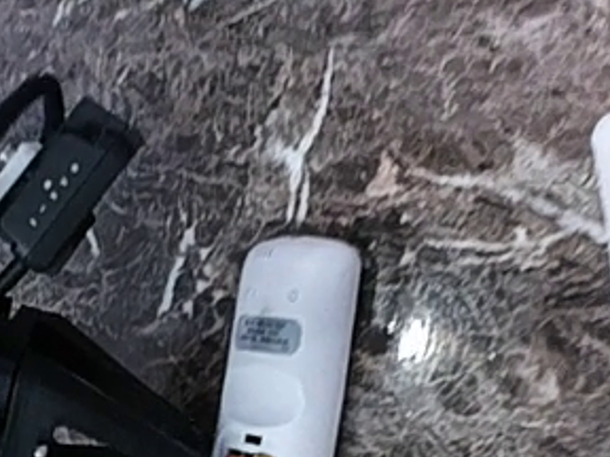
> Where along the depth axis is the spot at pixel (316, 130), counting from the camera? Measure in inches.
10.8
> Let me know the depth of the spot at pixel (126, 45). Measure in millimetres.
358
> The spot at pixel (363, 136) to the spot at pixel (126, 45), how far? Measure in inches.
6.2
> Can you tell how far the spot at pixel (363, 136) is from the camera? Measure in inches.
10.4
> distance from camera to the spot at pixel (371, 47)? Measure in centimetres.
27.1
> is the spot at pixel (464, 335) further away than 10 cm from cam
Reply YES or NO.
YES.
